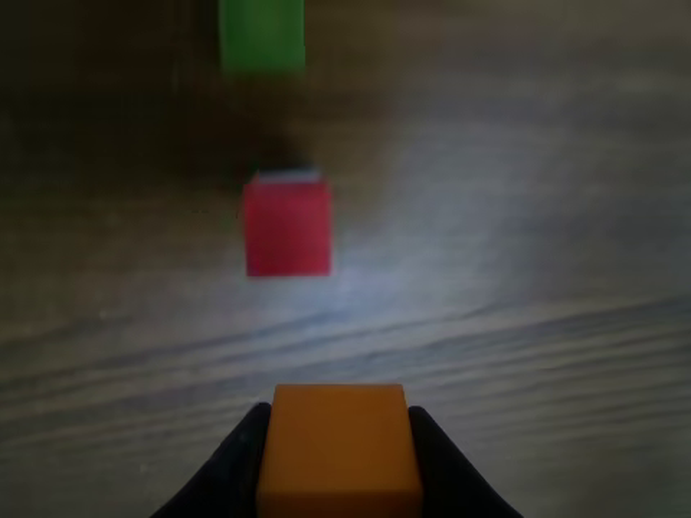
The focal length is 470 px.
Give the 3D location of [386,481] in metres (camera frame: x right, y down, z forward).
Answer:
(0.007, 0.036, 0.075)

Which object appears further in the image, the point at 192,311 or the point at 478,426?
the point at 478,426

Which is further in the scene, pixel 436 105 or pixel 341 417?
pixel 436 105

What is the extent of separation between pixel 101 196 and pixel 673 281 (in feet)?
0.829

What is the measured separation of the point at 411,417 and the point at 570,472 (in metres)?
0.212

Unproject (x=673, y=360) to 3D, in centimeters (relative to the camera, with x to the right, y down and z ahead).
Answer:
(16.3, 5.1, 23.2)

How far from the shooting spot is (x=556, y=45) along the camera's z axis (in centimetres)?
17.9

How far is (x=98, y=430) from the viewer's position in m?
0.212

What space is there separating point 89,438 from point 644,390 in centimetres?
27.2

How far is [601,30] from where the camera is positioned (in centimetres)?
17.9

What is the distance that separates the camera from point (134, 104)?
17.0 cm

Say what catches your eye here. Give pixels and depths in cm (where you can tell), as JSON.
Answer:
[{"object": "green cube", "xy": [262, 33], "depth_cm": 14.3}, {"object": "small red cube", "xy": [287, 228]}, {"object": "plain orange cube", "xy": [336, 453], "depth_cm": 8.0}]

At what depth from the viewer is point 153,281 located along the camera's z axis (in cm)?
19.2

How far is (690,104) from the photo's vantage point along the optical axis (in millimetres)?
192

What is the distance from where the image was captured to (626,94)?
7.38 inches

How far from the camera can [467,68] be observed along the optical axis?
0.178m

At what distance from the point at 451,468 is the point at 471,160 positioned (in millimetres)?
144

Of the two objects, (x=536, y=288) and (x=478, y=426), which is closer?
(x=536, y=288)
